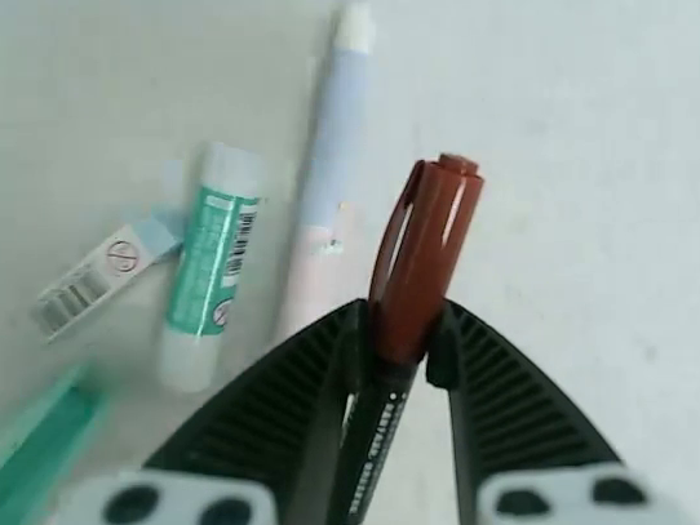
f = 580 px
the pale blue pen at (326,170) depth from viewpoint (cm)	20
